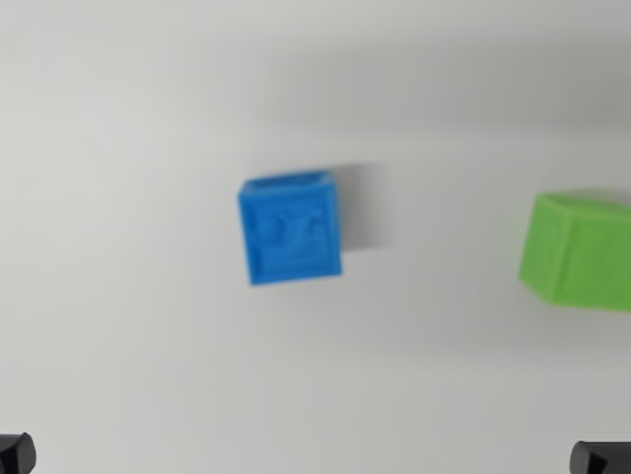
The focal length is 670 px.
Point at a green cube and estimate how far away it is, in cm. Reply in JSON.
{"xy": [590, 250], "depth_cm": 37.8}
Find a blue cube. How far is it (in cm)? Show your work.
Location: (289, 210)
Endpoints: (244, 232), (339, 221)
Size in the image = √((339 - 244)² + (232 - 221)²) = 96 px
Real size ≈ 5.4 cm
Distance from the camera = focal length · real size / size in the image = 670 · 5.4 / 96 = 37.7 cm
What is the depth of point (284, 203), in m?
0.374
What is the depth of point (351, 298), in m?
0.440
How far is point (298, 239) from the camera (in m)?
0.380
